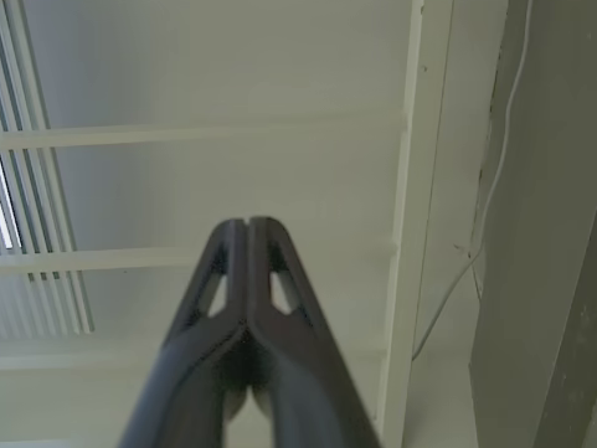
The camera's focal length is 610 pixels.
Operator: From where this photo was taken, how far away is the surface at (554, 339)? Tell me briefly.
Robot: The depth of the surface at (554, 339) is 897mm.
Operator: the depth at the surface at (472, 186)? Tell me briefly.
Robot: The scene depth at the surface at (472, 186) is 944mm.
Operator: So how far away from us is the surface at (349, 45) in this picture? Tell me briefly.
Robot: The scene depth at the surface at (349, 45) is 793mm.
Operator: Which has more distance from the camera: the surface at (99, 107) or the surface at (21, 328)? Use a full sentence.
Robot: Out of the surface at (21, 328) and the surface at (99, 107), the one further from the camera is the surface at (21, 328).
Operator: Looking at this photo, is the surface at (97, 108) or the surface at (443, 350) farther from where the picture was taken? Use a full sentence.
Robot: Of the surface at (97, 108) and the surface at (443, 350), the more remote from the camera is the surface at (443, 350).
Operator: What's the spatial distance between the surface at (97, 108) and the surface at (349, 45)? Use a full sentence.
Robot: distance from the surface at (97, 108) to the surface at (349, 45) is roughly 351mm
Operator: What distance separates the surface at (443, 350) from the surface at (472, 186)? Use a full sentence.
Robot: Measured in 3D, the distance from the surface at (443, 350) to the surface at (472, 186) is 355mm.
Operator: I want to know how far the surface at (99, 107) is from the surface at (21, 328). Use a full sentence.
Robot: The actual distance between the surface at (99, 107) and the surface at (21, 328) is close to 433mm.
